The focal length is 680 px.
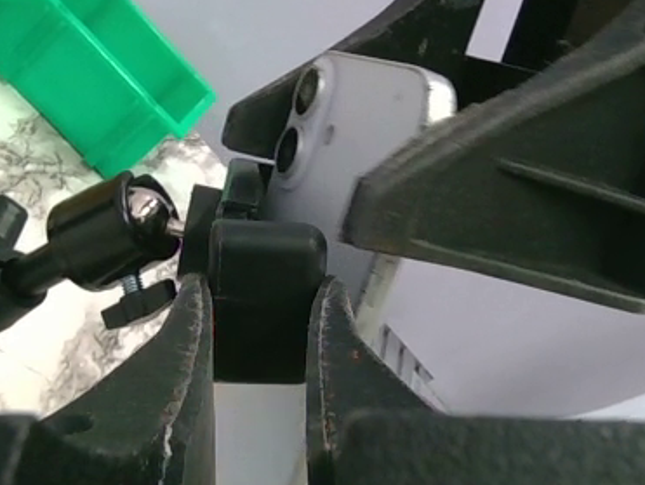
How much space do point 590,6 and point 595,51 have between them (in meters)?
0.06

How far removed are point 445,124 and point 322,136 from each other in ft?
0.14

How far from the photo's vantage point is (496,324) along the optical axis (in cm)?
80.1

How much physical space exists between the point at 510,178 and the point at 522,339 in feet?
2.28

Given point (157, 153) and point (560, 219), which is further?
point (157, 153)

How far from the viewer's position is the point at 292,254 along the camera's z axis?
13.6cm

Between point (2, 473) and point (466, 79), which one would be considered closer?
point (2, 473)

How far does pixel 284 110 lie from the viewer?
0.661 ft

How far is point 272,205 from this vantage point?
0.19m

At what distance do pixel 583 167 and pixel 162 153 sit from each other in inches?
20.88

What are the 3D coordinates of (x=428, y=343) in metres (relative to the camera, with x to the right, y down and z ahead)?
(0.126, 0.120, 0.825)

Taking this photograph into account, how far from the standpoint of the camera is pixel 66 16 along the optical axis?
0.47m

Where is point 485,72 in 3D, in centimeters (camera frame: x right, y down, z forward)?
(5.4, -5.6, 22.4)

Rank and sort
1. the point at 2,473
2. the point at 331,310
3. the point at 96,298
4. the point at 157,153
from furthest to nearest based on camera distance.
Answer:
the point at 157,153 > the point at 96,298 > the point at 331,310 > the point at 2,473

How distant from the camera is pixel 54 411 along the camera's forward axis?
78mm

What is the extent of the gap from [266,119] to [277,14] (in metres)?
0.54

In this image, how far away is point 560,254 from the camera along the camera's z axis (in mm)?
161

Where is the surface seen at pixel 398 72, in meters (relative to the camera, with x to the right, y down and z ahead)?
(0.017, -0.038, 0.151)

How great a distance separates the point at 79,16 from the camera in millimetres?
575

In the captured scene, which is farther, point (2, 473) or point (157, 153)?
point (157, 153)

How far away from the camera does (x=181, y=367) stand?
97mm

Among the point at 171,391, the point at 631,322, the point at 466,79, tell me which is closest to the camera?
the point at 171,391

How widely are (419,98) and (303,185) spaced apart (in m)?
0.05
